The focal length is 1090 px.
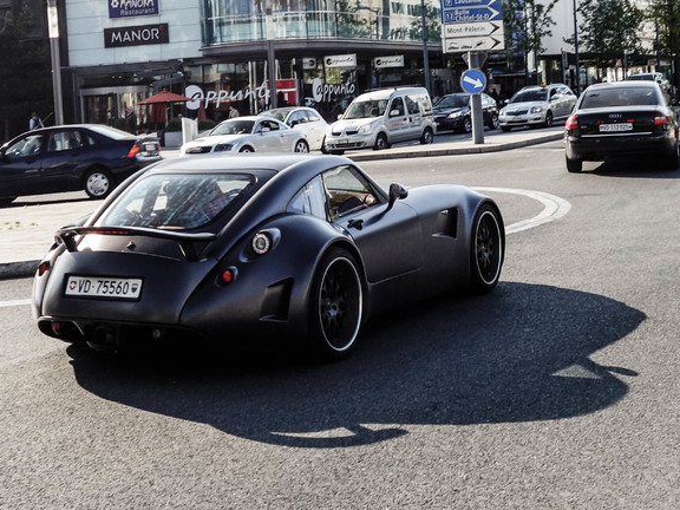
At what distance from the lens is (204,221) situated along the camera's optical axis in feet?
19.6

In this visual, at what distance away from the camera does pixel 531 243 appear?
10.6 metres

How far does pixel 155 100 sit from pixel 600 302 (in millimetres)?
44755

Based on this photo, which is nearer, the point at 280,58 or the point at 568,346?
the point at 568,346

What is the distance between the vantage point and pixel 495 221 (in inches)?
322

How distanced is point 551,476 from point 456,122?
38.6m

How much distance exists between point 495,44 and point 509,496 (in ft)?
89.3

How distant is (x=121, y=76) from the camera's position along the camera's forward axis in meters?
58.1

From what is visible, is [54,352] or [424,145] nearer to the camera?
[54,352]

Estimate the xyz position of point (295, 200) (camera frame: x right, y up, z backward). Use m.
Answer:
(-0.25, 0.32, -6.26)

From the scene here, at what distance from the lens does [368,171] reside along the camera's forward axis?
24.0m

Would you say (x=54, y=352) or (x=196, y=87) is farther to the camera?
(x=196, y=87)

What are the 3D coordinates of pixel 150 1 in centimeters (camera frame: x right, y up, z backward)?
(-1006, 1344, -5776)

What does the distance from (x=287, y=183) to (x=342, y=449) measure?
215cm

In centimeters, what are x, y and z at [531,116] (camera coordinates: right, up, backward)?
(714, 516, -4046)

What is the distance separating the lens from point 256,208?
6012mm

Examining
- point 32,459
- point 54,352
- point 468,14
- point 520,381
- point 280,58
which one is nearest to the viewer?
point 32,459

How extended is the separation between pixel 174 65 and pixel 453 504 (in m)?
54.6

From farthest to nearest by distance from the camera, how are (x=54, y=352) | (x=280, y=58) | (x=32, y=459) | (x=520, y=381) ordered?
(x=280, y=58) → (x=54, y=352) → (x=520, y=381) → (x=32, y=459)

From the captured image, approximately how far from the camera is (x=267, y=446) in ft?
15.2

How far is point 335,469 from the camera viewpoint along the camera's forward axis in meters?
4.28

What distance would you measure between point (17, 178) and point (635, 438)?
17699mm

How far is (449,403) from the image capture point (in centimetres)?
518
